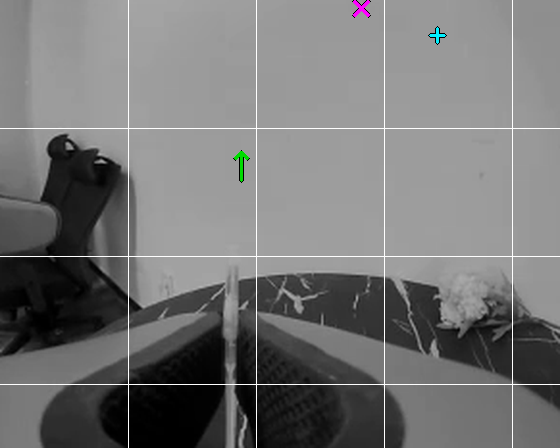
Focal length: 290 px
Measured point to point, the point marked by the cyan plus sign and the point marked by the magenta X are 7.2 inches apart.
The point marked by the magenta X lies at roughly 21.6 inches from the camera.
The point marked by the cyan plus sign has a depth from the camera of 19.3 inches.
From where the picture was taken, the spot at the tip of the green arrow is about 34.2 inches away.
